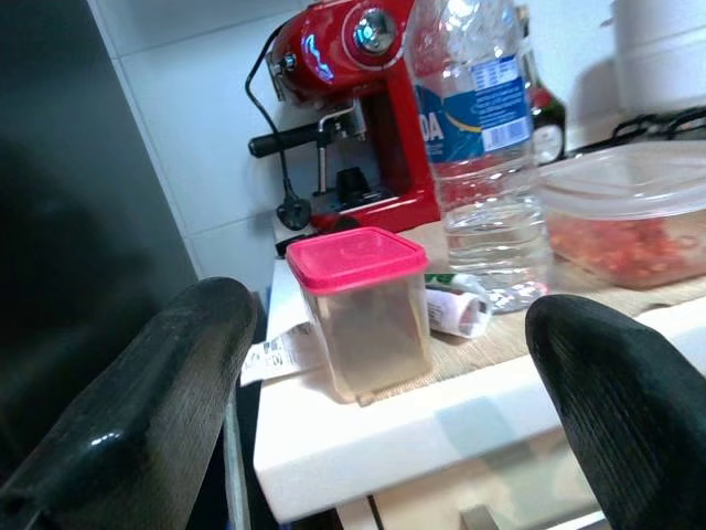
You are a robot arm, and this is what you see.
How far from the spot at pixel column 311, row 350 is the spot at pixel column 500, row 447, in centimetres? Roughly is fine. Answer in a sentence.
The distance from the spot at pixel column 500, row 447 to the spot at pixel column 311, row 350 is 13 cm.
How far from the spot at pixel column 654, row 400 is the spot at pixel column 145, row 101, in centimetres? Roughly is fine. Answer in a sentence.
The distance from the spot at pixel column 145, row 101 to the spot at pixel column 654, row 400 is 70 cm.
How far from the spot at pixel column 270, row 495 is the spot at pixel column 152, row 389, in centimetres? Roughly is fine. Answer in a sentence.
The distance from the spot at pixel column 152, row 389 to the spot at pixel column 270, row 495 is 18 cm.
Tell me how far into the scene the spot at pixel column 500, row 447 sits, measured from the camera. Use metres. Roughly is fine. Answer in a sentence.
From the viewpoint of this photo, the spot at pixel column 500, row 447 is 0.22 m away.
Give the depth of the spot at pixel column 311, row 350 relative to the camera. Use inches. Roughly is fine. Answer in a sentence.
Measured from the camera, the spot at pixel column 311, row 350 is 12 in away.
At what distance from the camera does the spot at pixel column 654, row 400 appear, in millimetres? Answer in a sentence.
In this image, the depth of the spot at pixel column 654, row 400 is roughly 62 mm.
